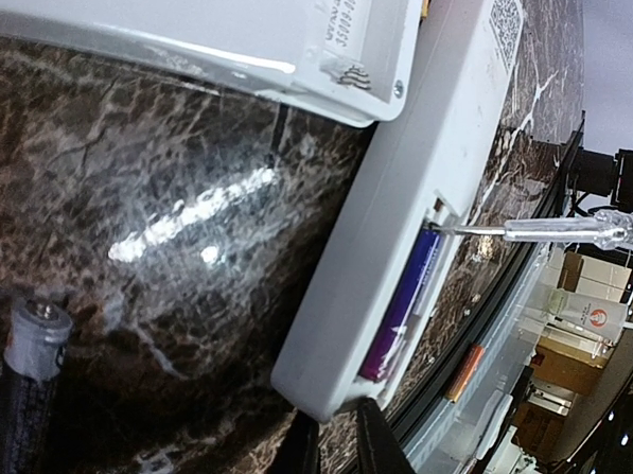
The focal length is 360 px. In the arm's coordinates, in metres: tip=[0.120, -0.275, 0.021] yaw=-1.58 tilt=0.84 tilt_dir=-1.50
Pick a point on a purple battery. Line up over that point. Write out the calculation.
Purple battery: at (389, 336)
Where the gripper would land: (307, 393)
Gap right in the image ≈ 0.013 m
Gap up in the image ≈ 0.023 m
Image right, in the arm's axes = (cos(yaw), sin(yaw)) = (cos(-1.58), sin(-1.58)) = (-0.009, -1.000)
Image up, in the arm's axes = (-sin(yaw), cos(yaw)) = (1.000, -0.009)
Move = gap right * image right + gap up * image up = 0.013 * (-0.009, -1.000) + 0.023 * (1.000, -0.009) = (0.023, -0.013) m
Target = tip + move = (0.120, -0.275) + (0.023, -0.013) = (0.143, -0.288) m
Distance to move = sqrt(0.023^2 + (-0.013)^2) = 0.026 m
Lined up already (within 0.02 m)? 0.026 >= 0.02, so no
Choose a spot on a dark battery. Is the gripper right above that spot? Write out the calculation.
Dark battery: at (40, 326)
Where the gripper would land: (307, 393)
Gap right in the image ≈ -0.056 m
Gap up in the image ≈ 0.057 m
Image right, in the arm's axes = (cos(yaw), sin(yaw)) = (cos(-1.58), sin(-1.58)) = (-0.009, -1.000)
Image up, in the arm's axes = (-sin(yaw), cos(yaw)) = (1.000, -0.009)
Move = gap right * image right + gap up * image up = -0.056 * (-0.009, -1.000) + 0.057 * (1.000, -0.009) = (0.058, 0.055) m
Target = tip + move = (0.120, -0.275) + (0.058, 0.055) = (0.178, -0.220) m
Distance to move = sqrt(0.058^2 + 0.055^2) = 0.080 m
Lined up (within 0.02 m)? 0.080 >= 0.02, so no
